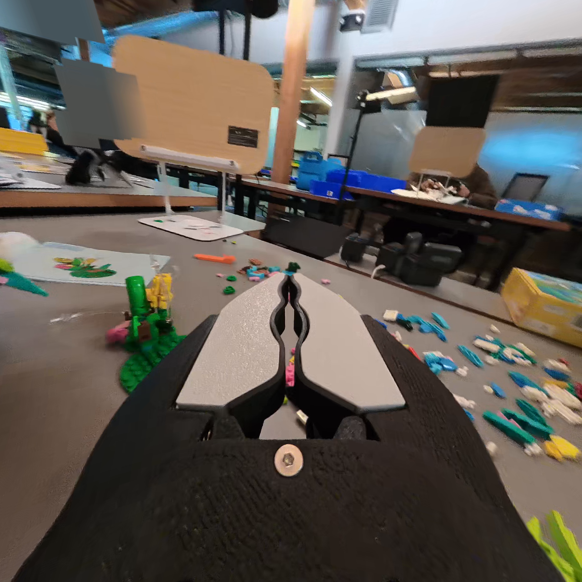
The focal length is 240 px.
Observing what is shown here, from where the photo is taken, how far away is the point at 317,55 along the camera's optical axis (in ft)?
11.42

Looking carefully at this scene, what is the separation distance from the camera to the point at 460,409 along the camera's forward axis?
63 mm

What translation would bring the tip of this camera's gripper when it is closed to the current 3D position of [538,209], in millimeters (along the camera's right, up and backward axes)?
(1384, 450, -1220)

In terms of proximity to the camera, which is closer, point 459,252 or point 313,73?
point 459,252

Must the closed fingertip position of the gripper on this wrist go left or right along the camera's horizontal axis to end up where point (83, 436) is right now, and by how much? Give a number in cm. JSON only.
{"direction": "left", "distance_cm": 13.0}

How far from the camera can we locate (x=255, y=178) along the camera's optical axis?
2461 mm

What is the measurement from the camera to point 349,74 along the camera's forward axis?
3.35 m

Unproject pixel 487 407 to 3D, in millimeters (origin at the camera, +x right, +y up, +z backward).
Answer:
(183, -108, -227)

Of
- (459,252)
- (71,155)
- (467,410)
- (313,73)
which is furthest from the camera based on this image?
(313,73)

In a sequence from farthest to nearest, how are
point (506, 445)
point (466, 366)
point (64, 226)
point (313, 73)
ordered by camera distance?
1. point (313, 73)
2. point (64, 226)
3. point (466, 366)
4. point (506, 445)

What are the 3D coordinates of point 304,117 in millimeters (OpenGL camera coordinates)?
(230, 3026, -4266)

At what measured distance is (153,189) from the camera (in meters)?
0.82

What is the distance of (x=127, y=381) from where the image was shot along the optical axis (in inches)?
7.46

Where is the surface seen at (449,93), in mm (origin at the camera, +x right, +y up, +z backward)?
(776, 967, -1196)

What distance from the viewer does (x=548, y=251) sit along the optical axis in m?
2.92

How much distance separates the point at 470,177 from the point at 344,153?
7.401 ft

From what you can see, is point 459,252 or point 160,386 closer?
point 160,386

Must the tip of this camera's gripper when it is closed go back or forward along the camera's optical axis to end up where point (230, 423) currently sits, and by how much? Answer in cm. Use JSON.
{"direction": "back", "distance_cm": 8.5}

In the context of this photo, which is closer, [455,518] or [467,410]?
[455,518]

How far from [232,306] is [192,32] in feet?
20.01

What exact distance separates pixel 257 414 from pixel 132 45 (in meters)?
0.77

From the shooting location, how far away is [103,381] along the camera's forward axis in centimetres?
19.0

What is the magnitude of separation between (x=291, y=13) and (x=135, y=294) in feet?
11.31

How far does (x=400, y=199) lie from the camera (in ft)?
4.96

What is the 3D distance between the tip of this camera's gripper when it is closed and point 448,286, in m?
0.51

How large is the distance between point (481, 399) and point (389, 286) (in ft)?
0.87

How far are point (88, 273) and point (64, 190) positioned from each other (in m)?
0.41
